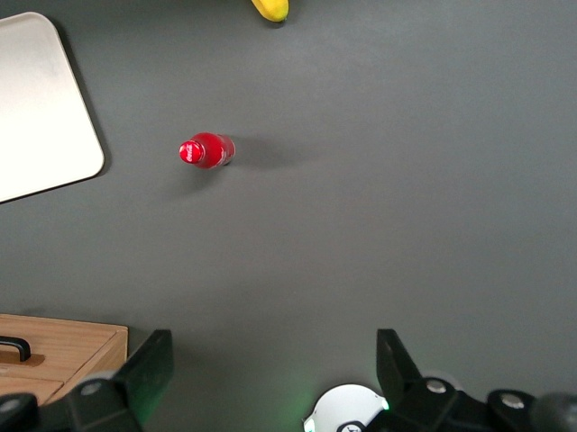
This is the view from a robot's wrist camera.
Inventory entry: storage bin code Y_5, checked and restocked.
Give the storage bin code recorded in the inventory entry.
Y_5

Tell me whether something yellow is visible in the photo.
Yes, part of a yellow object is visible at the top edge.

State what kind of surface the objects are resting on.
They are resting on a plain, dark grey surface.

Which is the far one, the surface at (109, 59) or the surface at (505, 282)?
The surface at (505, 282)

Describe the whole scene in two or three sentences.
A small red bottle lies on its side on a plain grey surface, with part of a pale metallic tray to its left and the tip of something yellow at the top edge. In the lower left is a light wooden piece of furniture with a black handle. Black gripper parts show along the bottom, near a white rounded object with a green glow.

